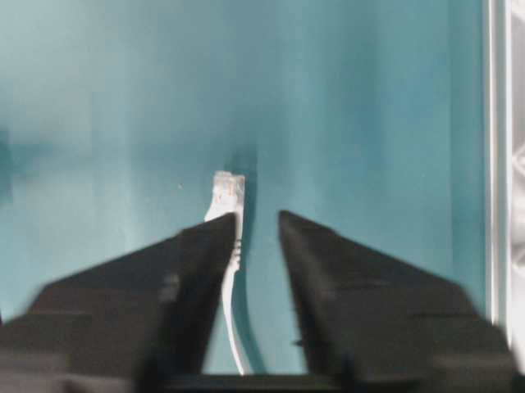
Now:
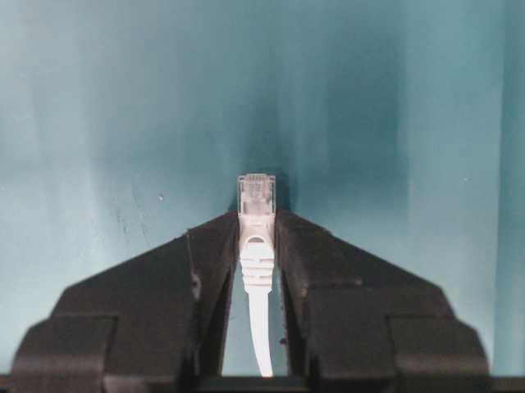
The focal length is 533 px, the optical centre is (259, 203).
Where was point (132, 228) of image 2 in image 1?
[156, 210]
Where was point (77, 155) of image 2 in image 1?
[118, 152]
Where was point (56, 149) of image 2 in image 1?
[102, 147]
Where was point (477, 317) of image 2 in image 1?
hidden
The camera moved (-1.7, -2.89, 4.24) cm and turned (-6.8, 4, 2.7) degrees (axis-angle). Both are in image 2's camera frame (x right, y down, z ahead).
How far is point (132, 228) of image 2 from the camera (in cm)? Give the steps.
Match in image 1: (156, 210)
Lens distortion: small
Without the rotation = (156, 210) rotated by (6.8, -4, -2.7) degrees = (115, 152)
Shift in y = 152 − 228 = -76 px
Pixels from centre = 152 − 203 = -51 px
Depth = (focal length × move down − pixels from centre × move ahead) / shift = (533 × (-2.89) − (-51) × 4.24) / (-76) = (-1540.37 − (-216.24)) / (-76) = -1324.13 / (-76) = 17.4 cm
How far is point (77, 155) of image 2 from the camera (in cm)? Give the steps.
Match in image 1: (118, 152)
Lens distortion: small
Without the rotation = (118, 152) rotated by (6.8, -4, -2.7) degrees = (70, 93)
Shift in y = 93 − 155 = -62 px
Pixels from centre = 93 − 203 = -110 px
Depth = (focal length × move down − pixels from centre × move ahead) / shift = (533 × (-2.89) − (-110) × 4.24) / (-62) = (-1540.37 − (-466.4)) / (-62) = -1073.97 / (-62) = 17.3 cm
